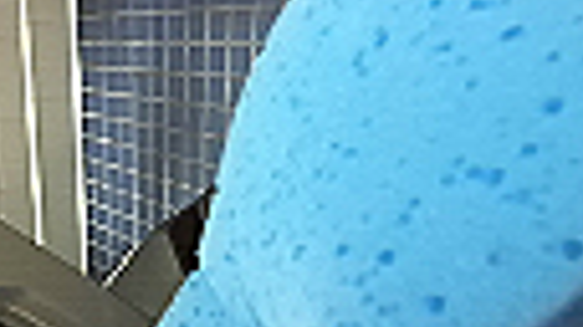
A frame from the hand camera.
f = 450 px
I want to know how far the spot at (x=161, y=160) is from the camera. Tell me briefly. The depth of the spot at (x=161, y=160) is 90.6cm.
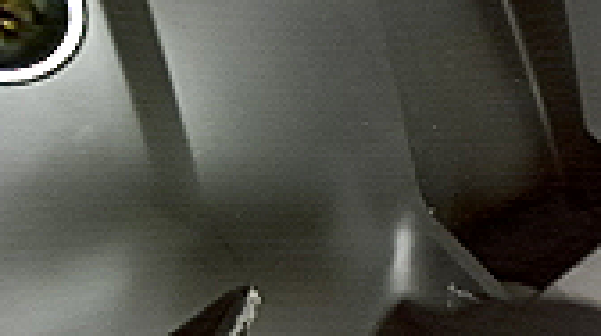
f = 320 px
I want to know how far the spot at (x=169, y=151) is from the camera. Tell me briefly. The depth of the spot at (x=169, y=151) is 13.8cm.
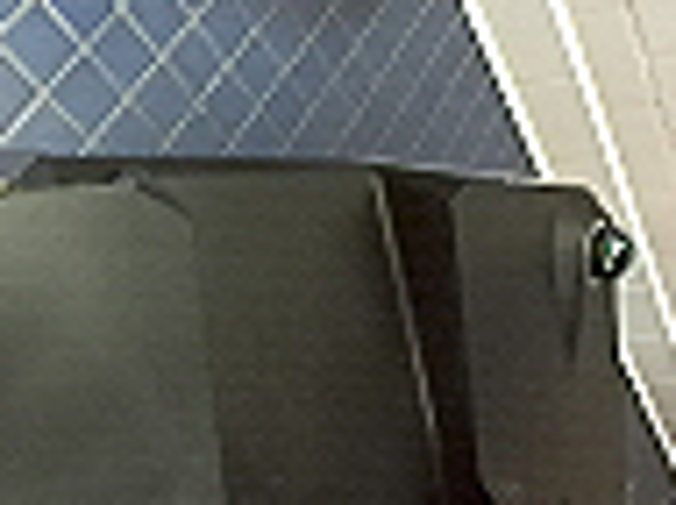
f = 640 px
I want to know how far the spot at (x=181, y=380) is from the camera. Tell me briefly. The depth of the spot at (x=181, y=380) is 26.2cm.
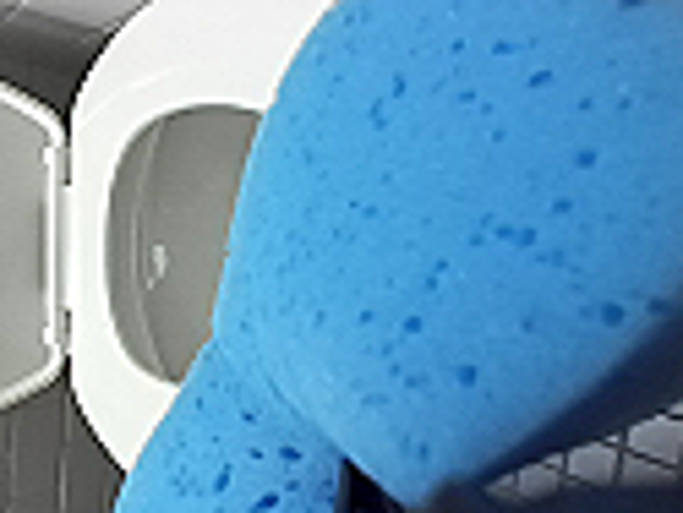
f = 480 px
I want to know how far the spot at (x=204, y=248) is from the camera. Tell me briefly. The depth of the spot at (x=204, y=248) is 49.7cm.
